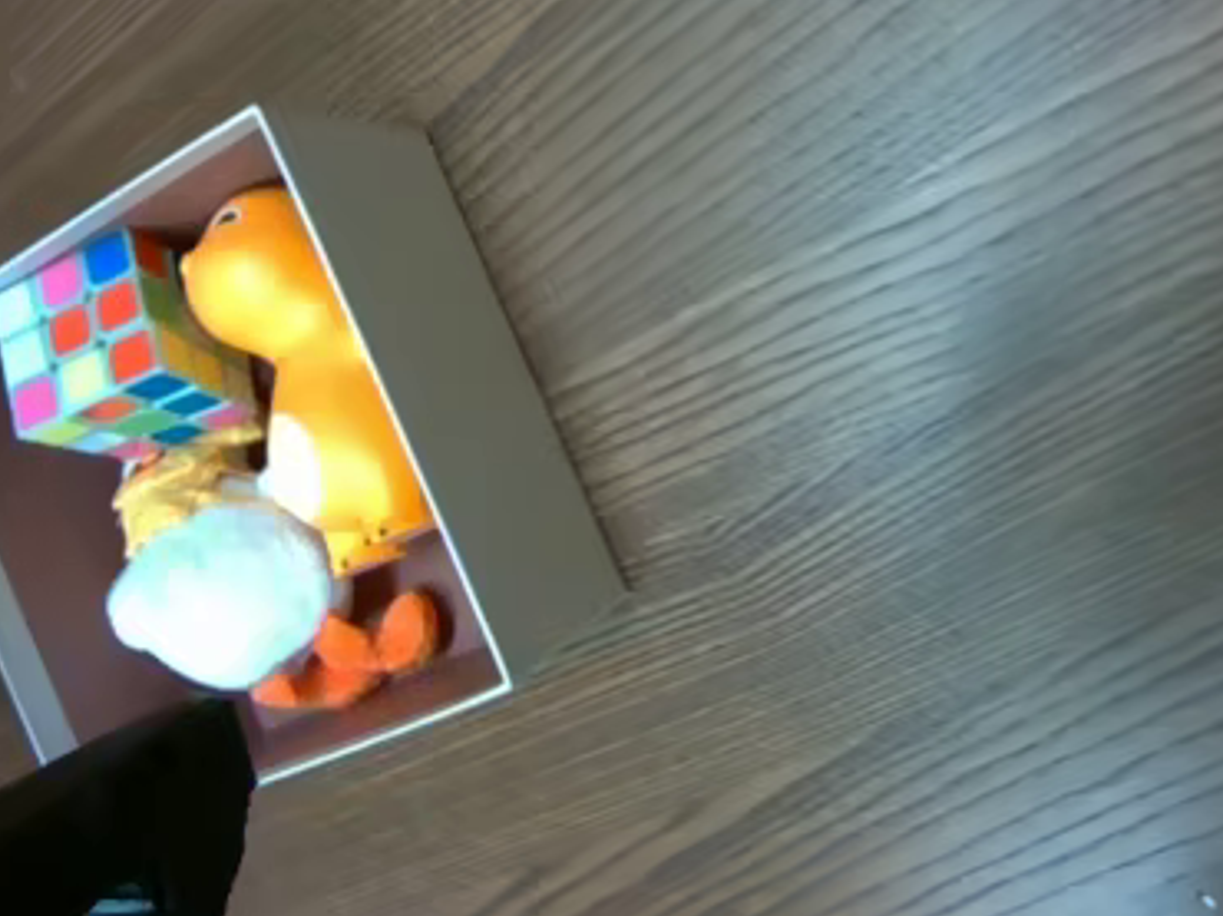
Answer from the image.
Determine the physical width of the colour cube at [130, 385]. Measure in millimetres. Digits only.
69

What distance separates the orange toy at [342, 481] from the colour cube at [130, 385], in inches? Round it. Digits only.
3

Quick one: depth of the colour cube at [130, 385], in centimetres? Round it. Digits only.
36

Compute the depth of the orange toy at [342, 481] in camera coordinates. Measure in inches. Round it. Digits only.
14

